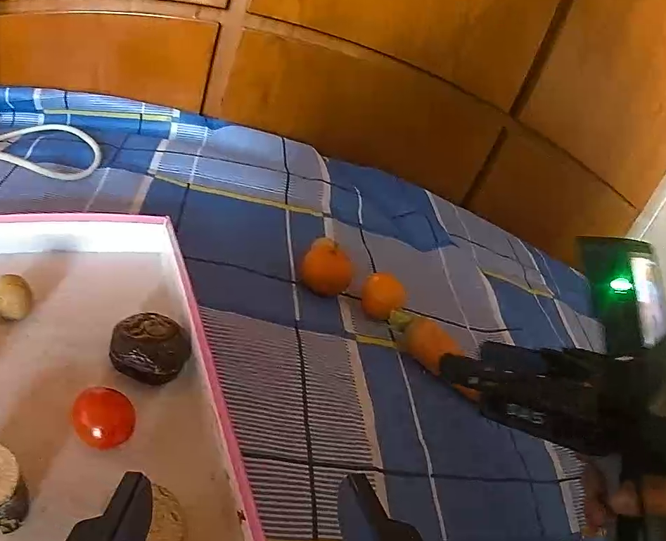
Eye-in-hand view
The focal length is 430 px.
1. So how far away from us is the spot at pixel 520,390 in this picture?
I'd estimate 201 millimeters.
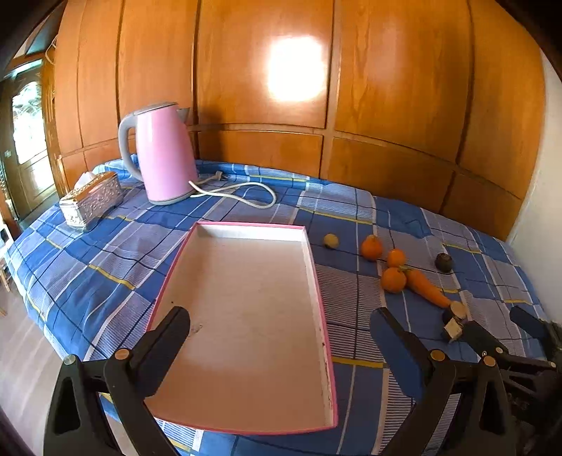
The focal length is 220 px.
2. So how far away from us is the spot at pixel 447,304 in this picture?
I'd estimate 258 millimeters.
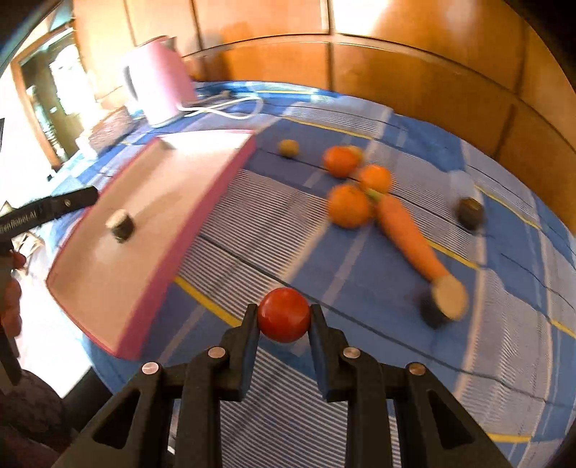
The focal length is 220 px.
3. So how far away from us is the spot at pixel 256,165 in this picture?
I'd estimate 268 millimeters.
